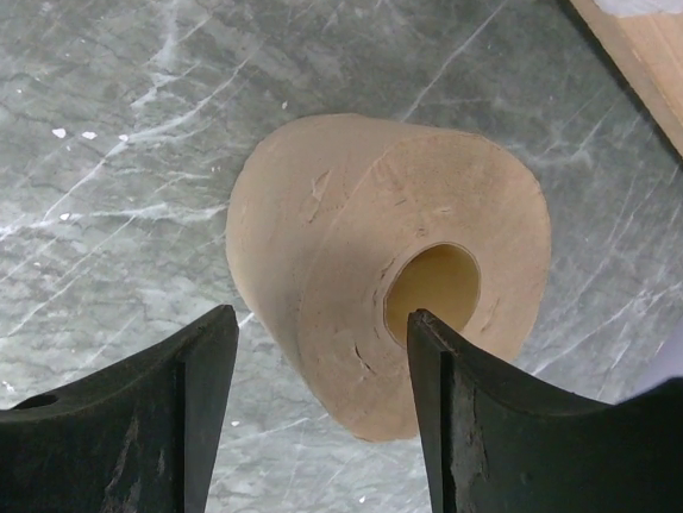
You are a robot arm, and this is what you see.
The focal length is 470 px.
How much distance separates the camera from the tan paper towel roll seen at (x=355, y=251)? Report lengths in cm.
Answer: 14.3 centimeters
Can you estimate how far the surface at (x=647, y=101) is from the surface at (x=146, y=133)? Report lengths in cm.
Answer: 25.9 centimeters
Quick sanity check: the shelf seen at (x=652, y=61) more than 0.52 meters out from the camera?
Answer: no
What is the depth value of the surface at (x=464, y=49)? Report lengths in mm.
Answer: 257 millimeters
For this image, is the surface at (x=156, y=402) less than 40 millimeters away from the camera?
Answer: no
